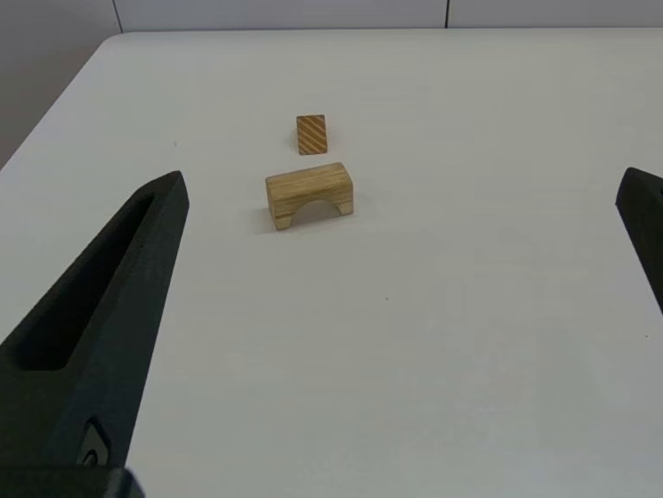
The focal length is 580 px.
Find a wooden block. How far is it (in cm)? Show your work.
Position in the image: (319, 183)
Opposite edges: (269, 204), (352, 185)
Size in the image = √((352 − 269)² + (204 − 185)²) = 85 px
Actual size ≈ 6.1 cm
Distance = focal length × actual size ÷ size in the image = 580 × 6.1 ÷ 85 = 41.6 cm
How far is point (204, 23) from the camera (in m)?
0.69
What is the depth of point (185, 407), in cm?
31.6
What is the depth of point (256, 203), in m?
0.45
